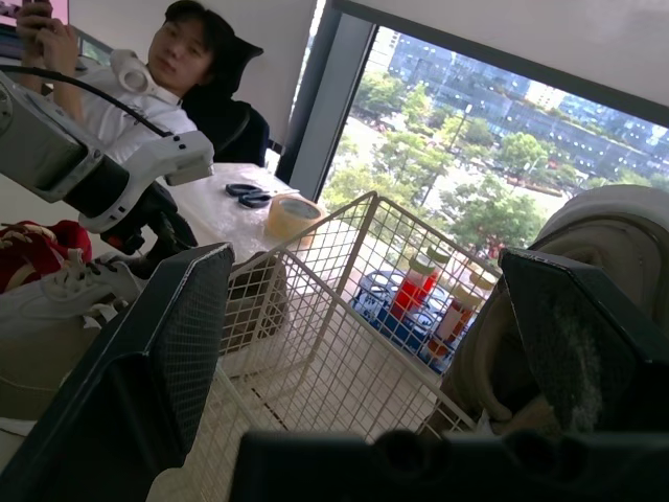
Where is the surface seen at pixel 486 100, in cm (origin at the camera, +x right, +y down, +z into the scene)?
(33.0, -33.1, 89.7)

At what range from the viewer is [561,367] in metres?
0.075

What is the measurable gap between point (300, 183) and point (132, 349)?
3.265ft

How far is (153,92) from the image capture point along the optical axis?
885 mm

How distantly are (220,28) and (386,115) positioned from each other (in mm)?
442

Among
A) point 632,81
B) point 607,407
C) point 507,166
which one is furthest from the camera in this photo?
point 507,166

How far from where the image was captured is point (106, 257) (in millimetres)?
351

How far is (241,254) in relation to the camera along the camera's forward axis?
0.594m

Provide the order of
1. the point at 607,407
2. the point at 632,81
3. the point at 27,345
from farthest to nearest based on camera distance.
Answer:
1. the point at 632,81
2. the point at 27,345
3. the point at 607,407

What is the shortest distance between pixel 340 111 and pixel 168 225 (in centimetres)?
77.8

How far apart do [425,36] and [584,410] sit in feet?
3.134

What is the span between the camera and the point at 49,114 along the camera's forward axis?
28.4 cm

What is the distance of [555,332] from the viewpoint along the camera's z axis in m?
0.078

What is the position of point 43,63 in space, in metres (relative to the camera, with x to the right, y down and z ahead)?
(-0.525, -0.334, 0.718)

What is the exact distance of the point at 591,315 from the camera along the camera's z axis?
0.068 meters

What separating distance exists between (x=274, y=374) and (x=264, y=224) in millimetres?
315

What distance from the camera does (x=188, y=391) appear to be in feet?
0.236

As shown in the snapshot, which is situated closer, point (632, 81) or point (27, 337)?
point (27, 337)

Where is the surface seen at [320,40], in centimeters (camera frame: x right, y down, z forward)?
(-4.0, -50.2, 96.8)

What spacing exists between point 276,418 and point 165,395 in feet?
1.100

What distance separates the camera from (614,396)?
0.063 metres

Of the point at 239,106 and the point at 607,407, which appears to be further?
the point at 239,106
